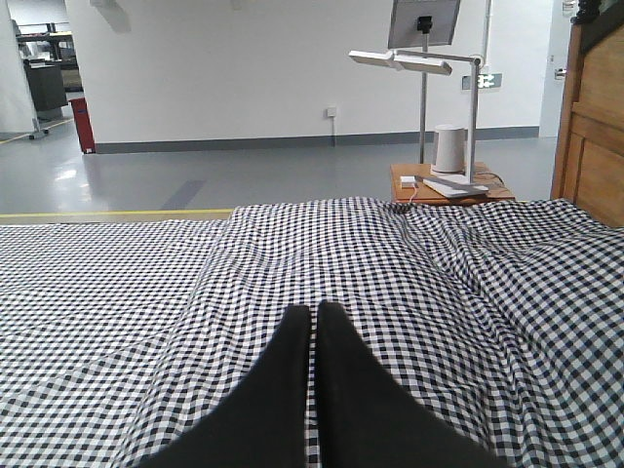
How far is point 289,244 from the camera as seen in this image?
1.204m

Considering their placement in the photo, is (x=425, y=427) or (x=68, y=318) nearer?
(x=425, y=427)

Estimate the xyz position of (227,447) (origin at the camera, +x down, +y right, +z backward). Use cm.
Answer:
(2.9, -1.1, -6.2)

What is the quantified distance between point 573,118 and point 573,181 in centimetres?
17.9

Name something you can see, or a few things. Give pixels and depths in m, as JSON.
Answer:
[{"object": "lamp", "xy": [405, 60], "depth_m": 1.406}, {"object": "white cylinder", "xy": [448, 148], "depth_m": 1.853}, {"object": "small charger block", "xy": [409, 179], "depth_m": 1.806}]

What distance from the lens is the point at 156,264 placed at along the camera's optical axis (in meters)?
1.271

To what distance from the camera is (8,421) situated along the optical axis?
0.771 metres

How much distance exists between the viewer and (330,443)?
0.084 meters

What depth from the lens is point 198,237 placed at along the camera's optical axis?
143.3 cm

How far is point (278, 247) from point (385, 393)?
44.50 inches

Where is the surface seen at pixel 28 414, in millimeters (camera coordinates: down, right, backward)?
(314, -457, -777)

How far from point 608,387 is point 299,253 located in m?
0.662

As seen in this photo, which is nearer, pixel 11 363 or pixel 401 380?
pixel 401 380

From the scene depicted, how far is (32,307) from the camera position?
1.106 meters

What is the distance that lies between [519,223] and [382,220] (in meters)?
0.367

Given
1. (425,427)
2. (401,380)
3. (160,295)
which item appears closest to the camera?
(425,427)

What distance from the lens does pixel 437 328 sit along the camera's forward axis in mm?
792

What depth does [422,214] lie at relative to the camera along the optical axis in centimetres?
139.9
